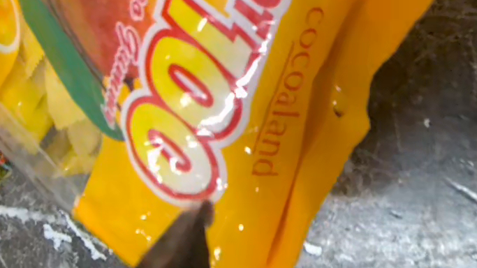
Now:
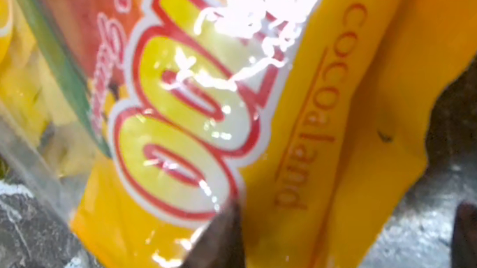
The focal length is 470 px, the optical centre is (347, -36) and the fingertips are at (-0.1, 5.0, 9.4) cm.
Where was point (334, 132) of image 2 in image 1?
[300, 109]
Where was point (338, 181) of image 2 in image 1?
[303, 151]
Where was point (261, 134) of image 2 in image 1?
[243, 113]
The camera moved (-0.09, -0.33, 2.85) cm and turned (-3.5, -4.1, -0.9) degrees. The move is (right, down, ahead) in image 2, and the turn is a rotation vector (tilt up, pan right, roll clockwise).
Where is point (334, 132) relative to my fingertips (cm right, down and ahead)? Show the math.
Same point in image 1: (300, 109)
Lens distortion: small
Without the rotation = (300, 109) rotated by (3.5, 4.1, 0.9) degrees = (332, 77)
Disparity in y = 77 - 132 = -55 px
Pixels from centre = 77 - (-36) = 113 px
Depth = (focal length * move down - pixels from centre * move ahead) / disparity = (470 * (-0.33) - 113 * 2.85) / (-55) = (-155.1 - 322.05) / (-55) = -477.15 / (-55) = 8.7 cm
Right of the camera ~ -0.2 cm
Down from the camera ~ 2.9 cm
From the fingertips = (right, down, depth) - fingertips = (-0.2, 2.9, 8.7) - (-0.1, 5.0, 9.4) = (-0.1, -2.1, -0.7) cm
Between the fingers? no
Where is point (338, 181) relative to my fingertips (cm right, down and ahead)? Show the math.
Same point in image 1: (303, 151)
Lens distortion: small
Without the rotation = (303, 151) rotated by (3.5, 4.1, 0.9) degrees = (335, 117)
Disparity in y = 117 - 181 = -64 px
Pixels from centre = 117 - (-36) = 153 px
Depth = (focal length * move down - pixels from centre * move ahead) / disparity = (470 * (-0.33) - 153 * 2.85) / (-64) = (-155.1 - 436.05) / (-64) = -591.15 / (-64) = 9.2 cm
Right of the camera ~ -0.2 cm
Down from the camera ~ 4.0 cm
From the fingertips = (right, down, depth) - fingertips = (-0.2, 4.0, 9.2) - (-0.1, 5.0, 9.4) = (-0.1, -1.0, -0.2) cm
Between the fingers? maybe
